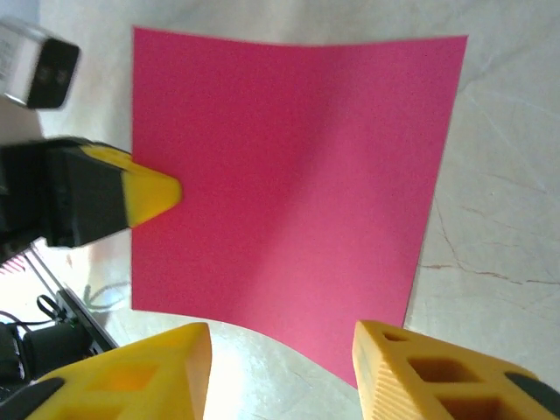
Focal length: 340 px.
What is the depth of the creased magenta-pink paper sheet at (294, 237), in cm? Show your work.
Real size ≈ 19.2 cm
Edges: (292, 347), (299, 47)
Size in the image = √((299 − 292)² + (347 − 47)²) = 300 px
Distance = focal length × real size / size in the image = 340 × 19.2 / 300 = 21.8 cm
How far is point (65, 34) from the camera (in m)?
0.473
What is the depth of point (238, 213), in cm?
23.3
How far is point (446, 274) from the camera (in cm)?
16.3
